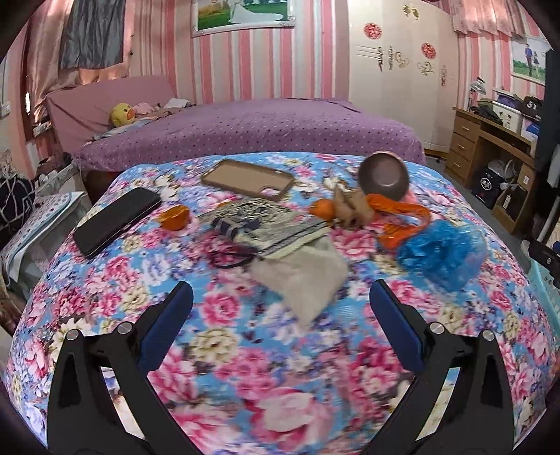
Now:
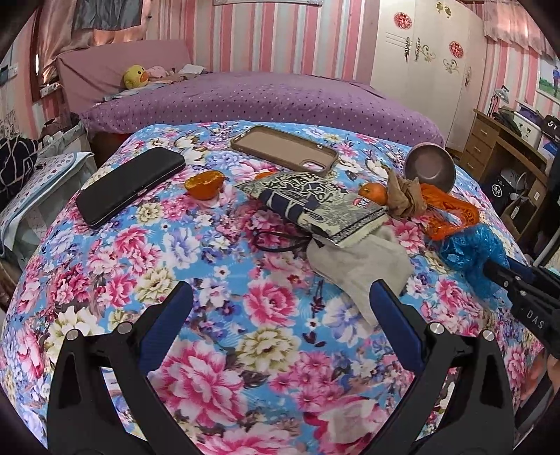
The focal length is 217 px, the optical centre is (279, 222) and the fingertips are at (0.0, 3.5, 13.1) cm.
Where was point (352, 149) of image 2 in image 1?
[310, 170]
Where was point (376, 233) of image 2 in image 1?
[315, 244]
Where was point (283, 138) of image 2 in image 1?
[246, 168]
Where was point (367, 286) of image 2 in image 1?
[301, 292]
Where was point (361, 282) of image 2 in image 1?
[296, 288]
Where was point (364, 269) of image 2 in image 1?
[299, 277]
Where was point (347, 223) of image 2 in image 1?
[279, 238]
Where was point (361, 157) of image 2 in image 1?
[318, 176]
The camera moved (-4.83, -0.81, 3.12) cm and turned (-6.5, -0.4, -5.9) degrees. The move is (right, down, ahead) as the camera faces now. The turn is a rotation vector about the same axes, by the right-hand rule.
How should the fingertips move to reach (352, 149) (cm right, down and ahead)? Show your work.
In image 1: (310, 170)
Lens distortion: too large to triangulate
Depth ≈ 30.9 cm
Right of the camera ≈ 11.2 cm
Down from the camera ≈ -11.3 cm
From the fingertips = (right, down, depth) - fingertips = (11.2, -11.3, 30.9) - (0.0, 3.5, 13.1) = (11.2, -14.8, 17.8) cm
Is that point where the fingertips would close? no
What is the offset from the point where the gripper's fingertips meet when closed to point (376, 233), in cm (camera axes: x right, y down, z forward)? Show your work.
In image 1: (315, 244)
Lens distortion: too large to triangulate
Depth ≈ 16.6 cm
Right of the camera ≈ 7.9 cm
Down from the camera ≈ 0.9 cm
From the fingertips = (right, down, depth) - fingertips = (7.9, 0.9, 16.6) - (0.0, 3.5, 13.1) = (7.9, -2.6, 3.5) cm
Is that point where the fingertips would close? no
